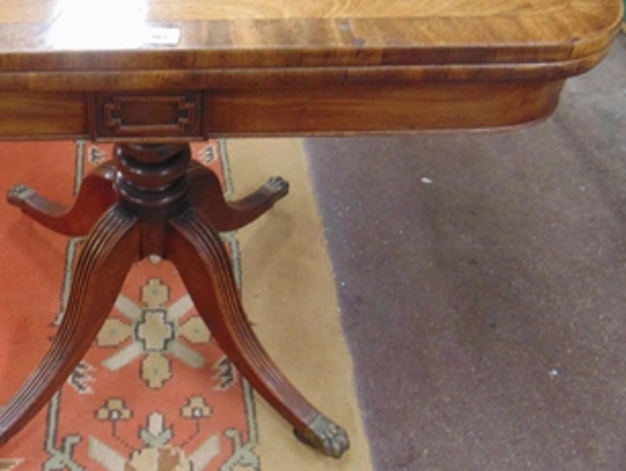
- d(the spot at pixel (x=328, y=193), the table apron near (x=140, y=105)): 78 centimetres.
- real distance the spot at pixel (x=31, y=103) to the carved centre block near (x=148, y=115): 13 centimetres.
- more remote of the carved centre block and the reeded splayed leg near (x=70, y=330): The reeded splayed leg.
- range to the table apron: 113 centimetres.
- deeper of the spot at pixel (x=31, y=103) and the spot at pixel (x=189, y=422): The spot at pixel (x=189, y=422).
